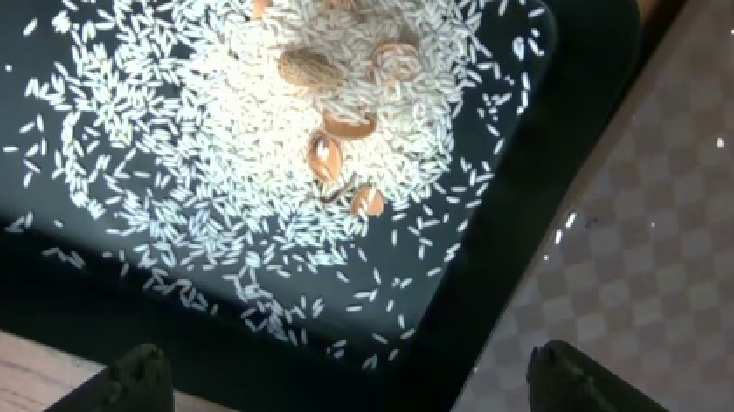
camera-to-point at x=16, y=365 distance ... 23.5 cm.
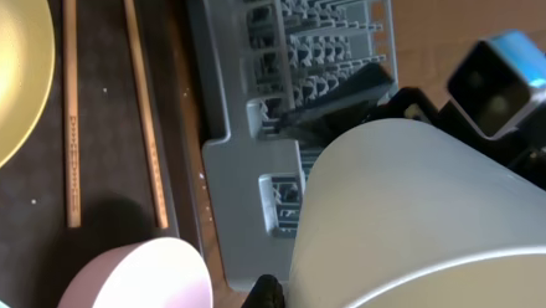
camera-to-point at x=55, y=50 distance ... 25.9 cm.
